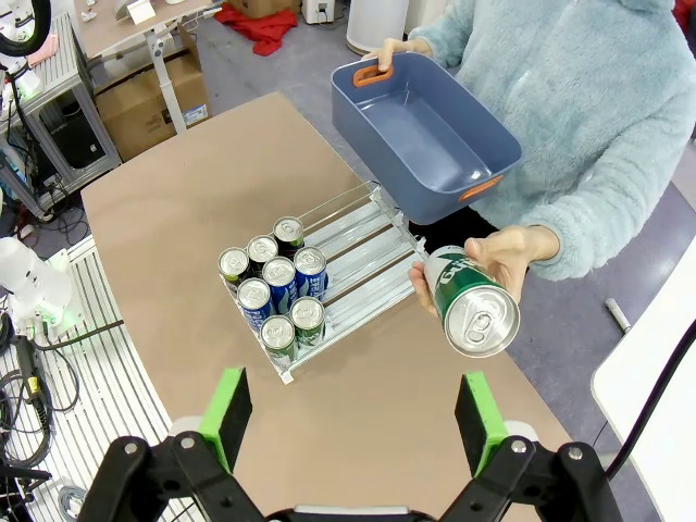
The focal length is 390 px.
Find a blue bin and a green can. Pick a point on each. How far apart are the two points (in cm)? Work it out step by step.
Blue bin: at (433, 146), depth ≈ 61.7 cm
Green can: at (308, 309), depth ≈ 58.4 cm
Offset in the image plane ≈ 33.1 cm
Depth offset = 61.7 - 58.4 = 3.3 cm
Straight-line distance = √(offset in the image plane² + depth offset²) = √(33.1² + 3.3²) = 33.3 cm
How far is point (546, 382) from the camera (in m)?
1.622
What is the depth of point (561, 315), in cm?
175.9
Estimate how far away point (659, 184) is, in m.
0.453
